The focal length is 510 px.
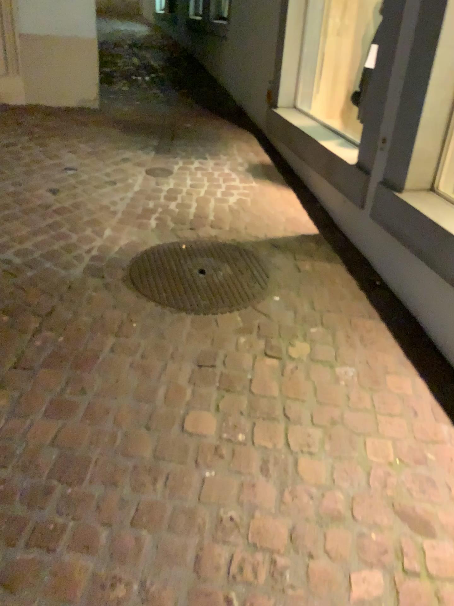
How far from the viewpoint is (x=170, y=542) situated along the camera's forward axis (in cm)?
128

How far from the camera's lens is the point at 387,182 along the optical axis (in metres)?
2.37

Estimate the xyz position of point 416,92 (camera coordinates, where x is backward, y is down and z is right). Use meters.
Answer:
(-2.14, -0.86, 0.80)

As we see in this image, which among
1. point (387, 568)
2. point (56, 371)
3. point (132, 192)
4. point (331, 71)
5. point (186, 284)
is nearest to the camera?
point (387, 568)

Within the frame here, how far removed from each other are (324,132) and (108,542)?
277 centimetres

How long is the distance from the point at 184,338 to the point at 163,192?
1.48 meters

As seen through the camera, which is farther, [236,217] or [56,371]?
[236,217]

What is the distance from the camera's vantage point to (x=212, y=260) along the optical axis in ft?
8.32

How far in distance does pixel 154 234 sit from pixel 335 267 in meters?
0.98

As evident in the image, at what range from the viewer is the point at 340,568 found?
4.10ft

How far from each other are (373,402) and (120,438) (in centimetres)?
85

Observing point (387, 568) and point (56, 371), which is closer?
point (387, 568)

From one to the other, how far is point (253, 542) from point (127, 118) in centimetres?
400

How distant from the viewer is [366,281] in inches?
95.3

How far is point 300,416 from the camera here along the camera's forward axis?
5.47 feet

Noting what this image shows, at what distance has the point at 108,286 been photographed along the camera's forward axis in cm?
228

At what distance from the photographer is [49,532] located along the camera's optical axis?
1.29 meters

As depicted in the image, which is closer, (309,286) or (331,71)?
(309,286)

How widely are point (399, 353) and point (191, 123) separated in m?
3.34

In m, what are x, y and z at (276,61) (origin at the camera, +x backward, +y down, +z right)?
(-3.90, -1.80, 0.39)

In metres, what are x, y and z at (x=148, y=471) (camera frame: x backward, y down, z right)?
(-1.46, 0.50, -0.22)

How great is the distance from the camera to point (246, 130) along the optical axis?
180 inches

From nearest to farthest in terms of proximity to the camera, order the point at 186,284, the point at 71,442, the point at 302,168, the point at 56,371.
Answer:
1. the point at 71,442
2. the point at 56,371
3. the point at 186,284
4. the point at 302,168
